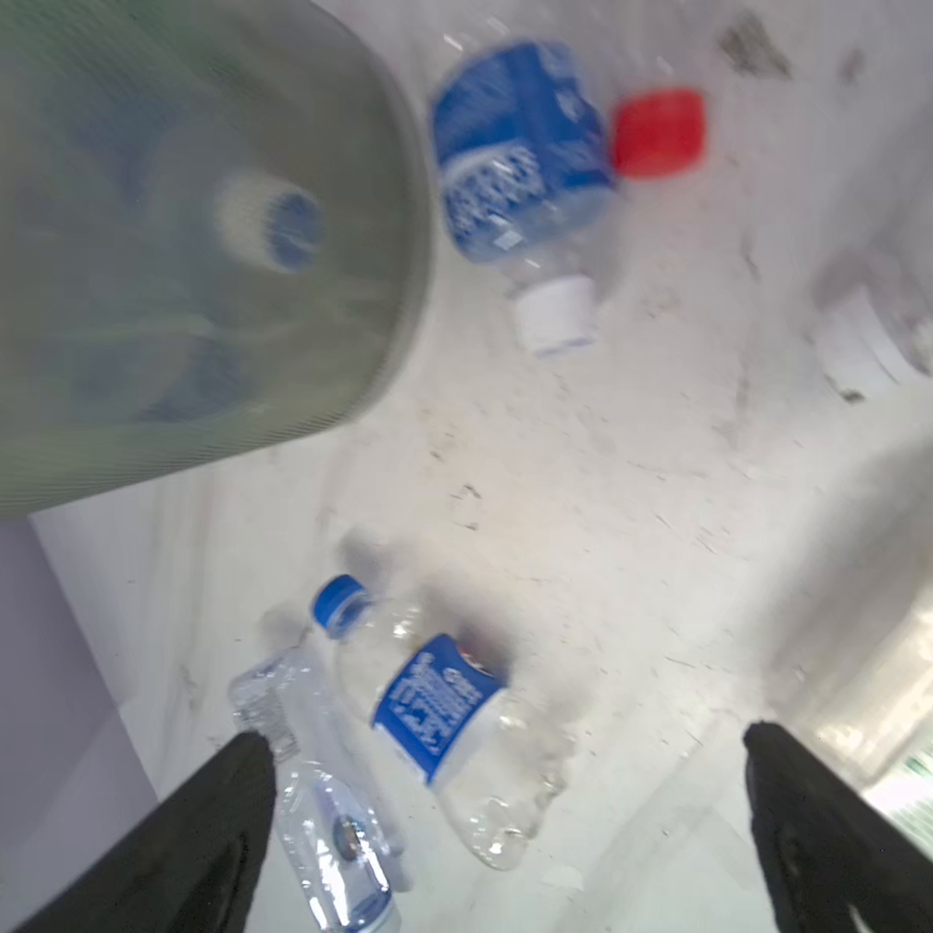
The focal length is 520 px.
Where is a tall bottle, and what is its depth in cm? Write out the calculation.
Location: (515, 118)
Opposite edges: (441, 189), (609, 163)
Size in pixels = √((609 − 441)² + (189 − 163)²) = 170 px
Physical size ≈ 5.9 cm
Distance = focal length × physical size / size in pixels = 520 × 5.9 / 170 = 18.0 cm
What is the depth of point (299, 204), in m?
0.191
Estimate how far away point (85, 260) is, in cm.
13.7
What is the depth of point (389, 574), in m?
0.322
